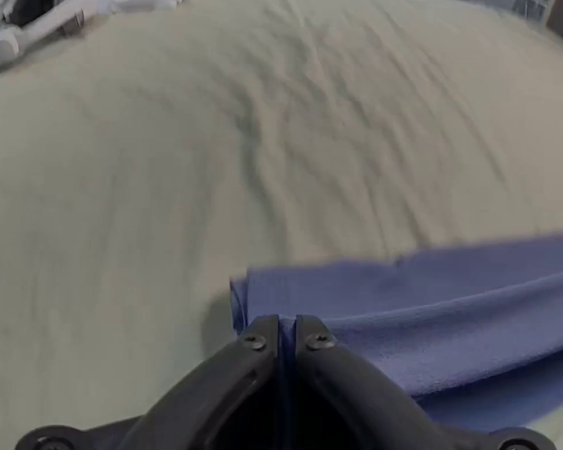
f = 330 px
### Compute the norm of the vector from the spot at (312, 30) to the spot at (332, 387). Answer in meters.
around 0.515 m

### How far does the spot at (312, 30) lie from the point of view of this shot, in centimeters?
around 45.4 cm

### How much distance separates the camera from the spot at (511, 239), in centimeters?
around 23.4 cm

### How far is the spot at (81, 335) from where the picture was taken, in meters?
around 0.167 m

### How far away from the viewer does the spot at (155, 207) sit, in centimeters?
around 22.8 cm

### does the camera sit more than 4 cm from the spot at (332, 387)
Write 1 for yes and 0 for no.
1

